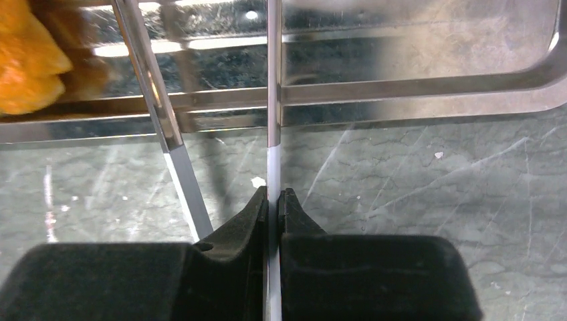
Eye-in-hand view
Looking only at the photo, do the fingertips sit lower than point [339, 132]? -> yes
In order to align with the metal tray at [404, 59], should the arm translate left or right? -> right
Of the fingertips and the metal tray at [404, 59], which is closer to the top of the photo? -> the metal tray at [404, 59]
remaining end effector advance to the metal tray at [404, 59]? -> about 1.9 inches
